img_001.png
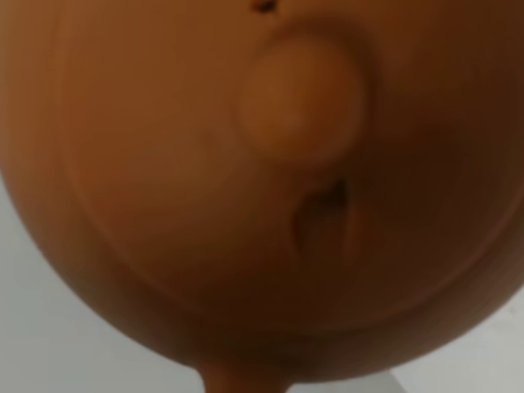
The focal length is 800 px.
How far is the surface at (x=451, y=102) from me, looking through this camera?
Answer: Approximately 83 mm.
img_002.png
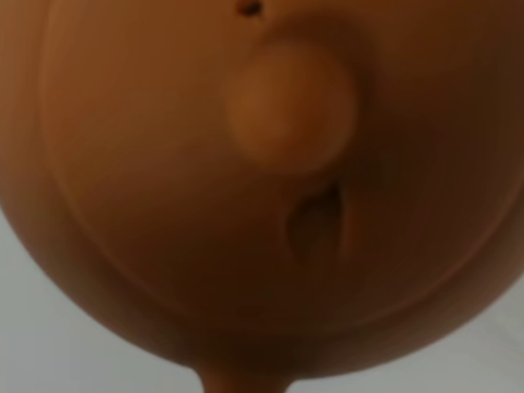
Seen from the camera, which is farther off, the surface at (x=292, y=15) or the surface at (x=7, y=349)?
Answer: The surface at (x=7, y=349).
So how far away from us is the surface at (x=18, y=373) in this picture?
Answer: Approximately 376 mm.
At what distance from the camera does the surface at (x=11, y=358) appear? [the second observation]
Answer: Approximately 373 mm.
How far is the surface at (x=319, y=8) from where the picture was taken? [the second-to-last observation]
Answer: Approximately 79 mm.
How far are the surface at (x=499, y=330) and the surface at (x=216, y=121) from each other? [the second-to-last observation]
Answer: Approximately 229 mm.
